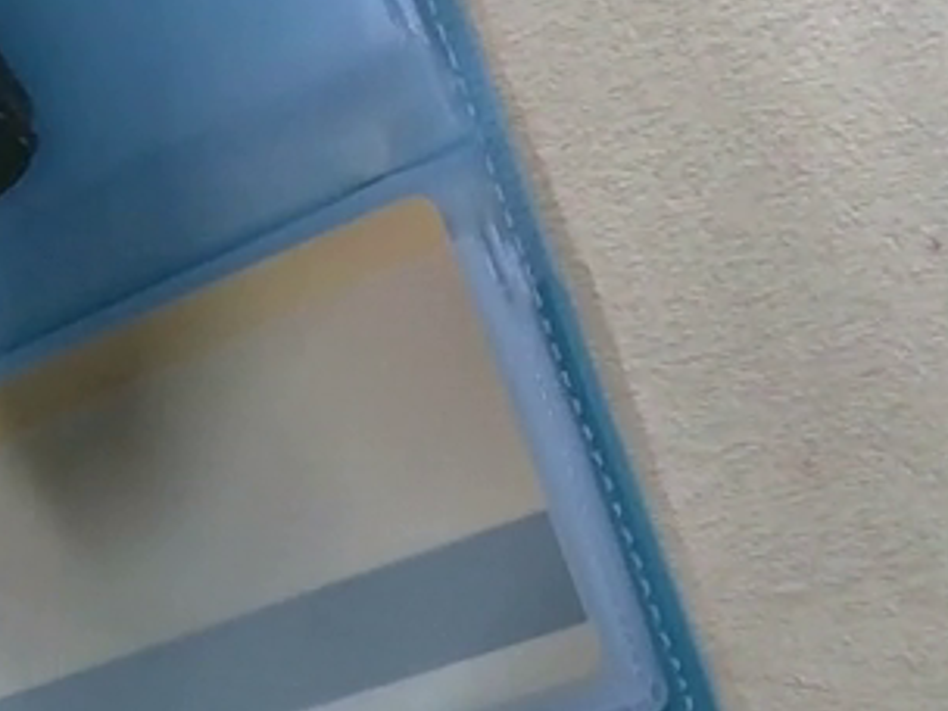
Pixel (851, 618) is 0.0 cm above the table.
